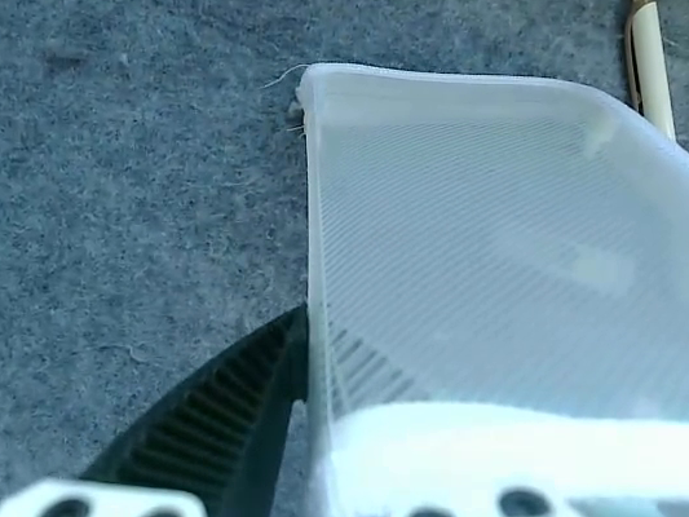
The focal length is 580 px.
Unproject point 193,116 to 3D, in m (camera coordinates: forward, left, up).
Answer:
(0.267, 0.070, 0.065)

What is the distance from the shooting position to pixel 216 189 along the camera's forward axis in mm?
267

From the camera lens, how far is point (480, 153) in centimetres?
24.1

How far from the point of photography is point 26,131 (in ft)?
0.871

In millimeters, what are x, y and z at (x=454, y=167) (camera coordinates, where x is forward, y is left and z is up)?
(235, -44, 37)

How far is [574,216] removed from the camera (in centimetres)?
22.8

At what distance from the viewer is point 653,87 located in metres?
0.266

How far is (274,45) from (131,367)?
16.3 cm

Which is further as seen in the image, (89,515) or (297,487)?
(297,487)

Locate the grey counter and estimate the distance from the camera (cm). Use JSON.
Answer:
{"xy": [96, 123], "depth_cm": 26.6}

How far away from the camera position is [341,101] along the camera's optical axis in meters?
0.247

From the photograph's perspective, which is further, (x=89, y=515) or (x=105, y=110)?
(x=105, y=110)

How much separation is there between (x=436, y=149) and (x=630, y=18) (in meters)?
0.117

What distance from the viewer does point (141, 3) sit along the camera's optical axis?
26.5 centimetres

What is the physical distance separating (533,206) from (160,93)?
6.76 inches

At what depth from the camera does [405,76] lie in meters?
0.252

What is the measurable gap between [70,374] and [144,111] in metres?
0.126
